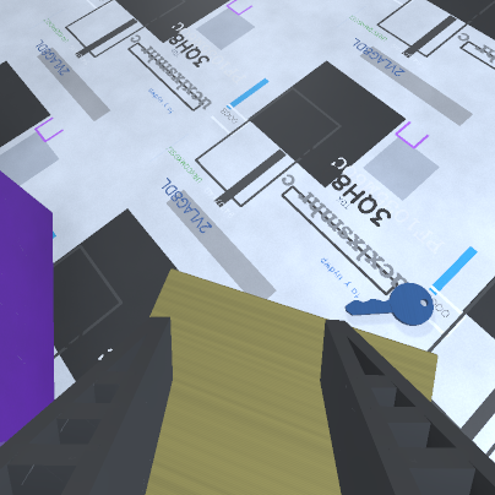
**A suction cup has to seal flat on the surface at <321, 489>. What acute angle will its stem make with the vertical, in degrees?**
0

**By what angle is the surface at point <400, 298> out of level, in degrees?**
1

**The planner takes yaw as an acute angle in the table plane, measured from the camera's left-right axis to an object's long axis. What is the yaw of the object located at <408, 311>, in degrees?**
11

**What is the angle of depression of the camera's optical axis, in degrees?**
69

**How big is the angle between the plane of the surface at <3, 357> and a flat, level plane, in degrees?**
90

